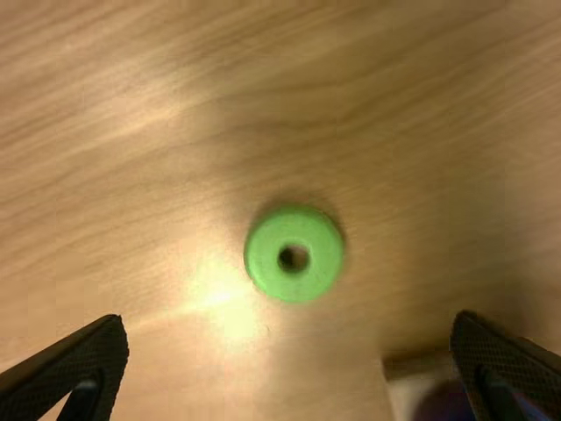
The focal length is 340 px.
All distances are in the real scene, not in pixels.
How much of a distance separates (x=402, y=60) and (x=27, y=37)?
19.5cm

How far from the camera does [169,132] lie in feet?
0.603

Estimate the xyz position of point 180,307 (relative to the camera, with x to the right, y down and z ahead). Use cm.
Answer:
(-6.1, 5.8, 20.1)

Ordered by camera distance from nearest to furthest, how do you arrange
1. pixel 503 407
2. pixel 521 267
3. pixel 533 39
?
pixel 503 407 < pixel 533 39 < pixel 521 267

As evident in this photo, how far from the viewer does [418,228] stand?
0.630ft

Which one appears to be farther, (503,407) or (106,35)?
(106,35)

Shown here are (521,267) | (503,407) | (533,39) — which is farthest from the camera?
(521,267)

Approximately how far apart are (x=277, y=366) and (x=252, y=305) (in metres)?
0.042

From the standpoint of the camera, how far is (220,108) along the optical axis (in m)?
0.182

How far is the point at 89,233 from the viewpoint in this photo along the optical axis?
0.194 m

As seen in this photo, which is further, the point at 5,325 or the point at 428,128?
the point at 5,325

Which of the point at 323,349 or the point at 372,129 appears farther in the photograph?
the point at 323,349

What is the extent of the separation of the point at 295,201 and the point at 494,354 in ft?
0.436

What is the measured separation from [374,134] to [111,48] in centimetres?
14.5

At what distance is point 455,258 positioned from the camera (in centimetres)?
19.5

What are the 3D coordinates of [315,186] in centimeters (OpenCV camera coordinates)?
(1.7, -1.2, 18.8)

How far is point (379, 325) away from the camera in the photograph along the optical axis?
0.202 m

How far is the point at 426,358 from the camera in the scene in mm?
203

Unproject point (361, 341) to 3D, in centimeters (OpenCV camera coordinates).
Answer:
(4.7, 7.9, 20.4)

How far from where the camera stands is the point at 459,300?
19.9cm

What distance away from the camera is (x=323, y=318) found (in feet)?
0.662

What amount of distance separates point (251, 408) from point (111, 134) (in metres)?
0.182

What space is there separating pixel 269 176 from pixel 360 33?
87mm
